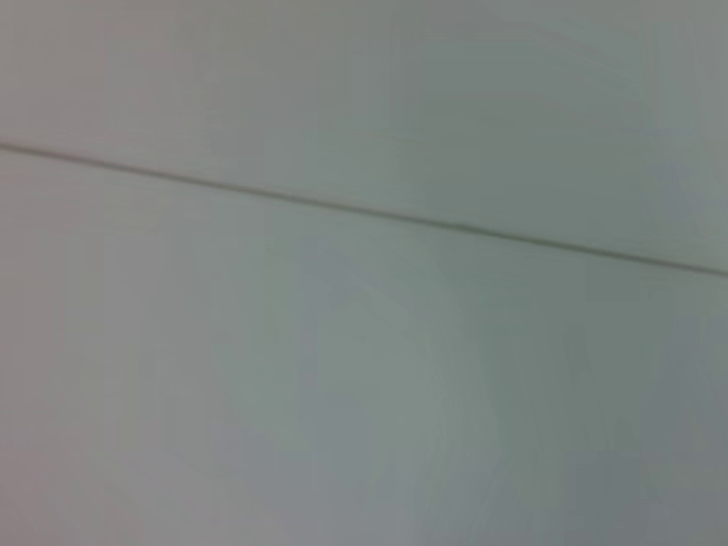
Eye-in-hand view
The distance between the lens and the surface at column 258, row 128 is 13.5 inches.
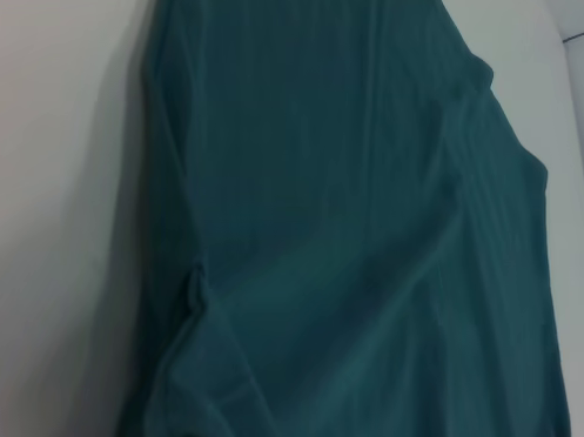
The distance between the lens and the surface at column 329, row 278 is 13.4 inches.
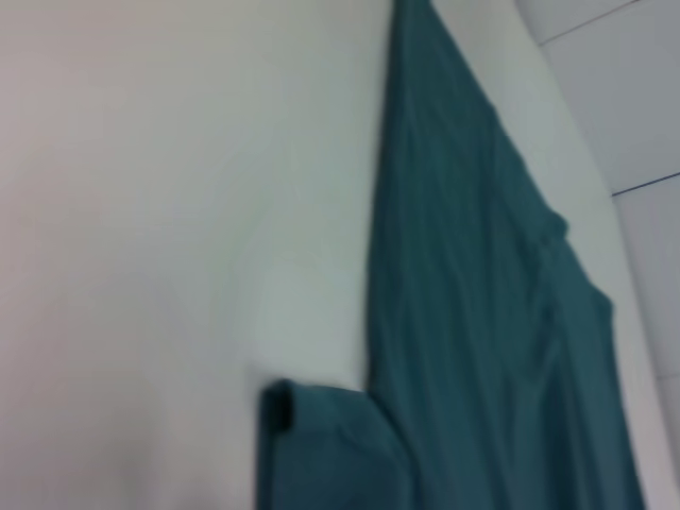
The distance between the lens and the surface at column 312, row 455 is 9.8 inches.
